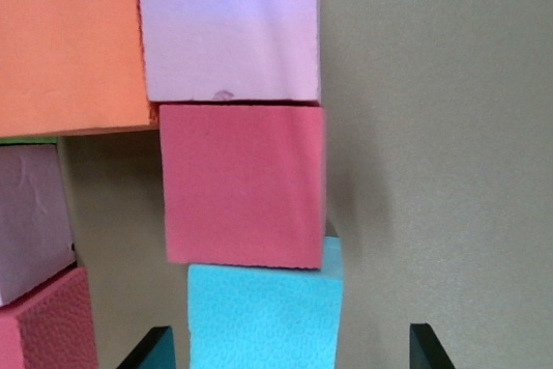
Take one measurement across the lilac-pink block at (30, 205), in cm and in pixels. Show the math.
Actual span ≈ 6.6 cm
Edge pixels: (30, 145), (30, 289)
Apparent span = 289 − 145 = 144 px
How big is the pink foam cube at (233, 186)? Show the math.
Actual span ≈ 5.9 cm
Edge pixels: (164, 186), (324, 186)
Apparent span = 324 − 164 = 160 px
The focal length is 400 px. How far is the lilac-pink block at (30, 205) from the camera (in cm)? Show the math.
Distance = focal length × actual span ÷ apparent span = 400 × 6.6 ÷ 144 = 18.3 cm
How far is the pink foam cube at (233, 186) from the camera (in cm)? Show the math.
Distance = focal length × actual span ÷ apparent span = 400 × 5.9 ÷ 160 = 14.8 cm
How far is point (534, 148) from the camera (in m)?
0.201
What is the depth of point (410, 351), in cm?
14.6
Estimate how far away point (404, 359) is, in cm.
21.7
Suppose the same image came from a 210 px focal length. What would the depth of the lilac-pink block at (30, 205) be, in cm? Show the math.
Distance = focal length × actual span ÷ apparent span = 210 × 6.6 ÷ 144 = 9.6 cm
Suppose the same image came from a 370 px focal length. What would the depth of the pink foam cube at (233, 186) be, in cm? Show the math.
Distance = focal length × actual span ÷ apparent span = 370 × 5.9 ÷ 160 = 13.6 cm
